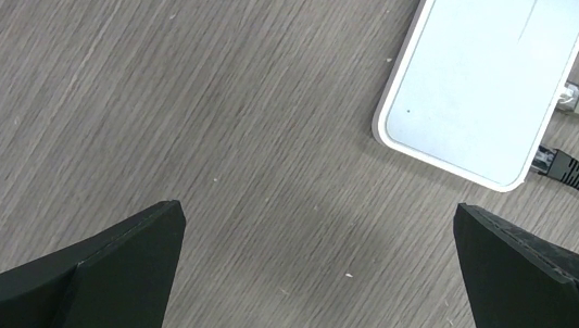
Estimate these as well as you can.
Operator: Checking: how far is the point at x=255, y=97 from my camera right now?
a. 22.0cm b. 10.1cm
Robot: a
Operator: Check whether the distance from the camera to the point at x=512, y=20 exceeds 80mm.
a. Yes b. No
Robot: a
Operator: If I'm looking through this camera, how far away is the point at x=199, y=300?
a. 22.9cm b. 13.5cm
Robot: a
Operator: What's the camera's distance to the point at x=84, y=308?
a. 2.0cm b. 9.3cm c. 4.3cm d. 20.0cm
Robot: b
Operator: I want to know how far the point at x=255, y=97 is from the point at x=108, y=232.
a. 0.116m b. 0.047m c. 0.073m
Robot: a
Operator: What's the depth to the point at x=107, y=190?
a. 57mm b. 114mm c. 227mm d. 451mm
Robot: c
